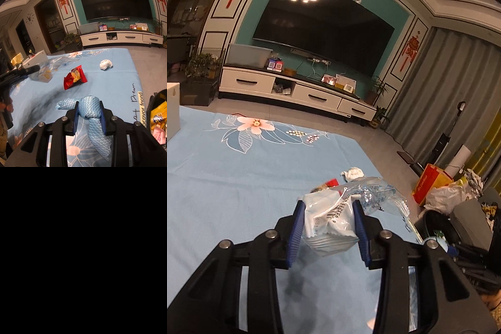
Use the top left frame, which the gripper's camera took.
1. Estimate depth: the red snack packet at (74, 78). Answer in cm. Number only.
28.2
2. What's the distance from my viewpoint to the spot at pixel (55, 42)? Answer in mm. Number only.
2882
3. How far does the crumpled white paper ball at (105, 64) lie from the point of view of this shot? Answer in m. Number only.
0.286
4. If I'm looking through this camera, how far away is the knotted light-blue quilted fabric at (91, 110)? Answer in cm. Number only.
9.2
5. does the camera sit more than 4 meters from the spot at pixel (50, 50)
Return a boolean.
False
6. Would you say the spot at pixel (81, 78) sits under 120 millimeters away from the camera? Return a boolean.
False
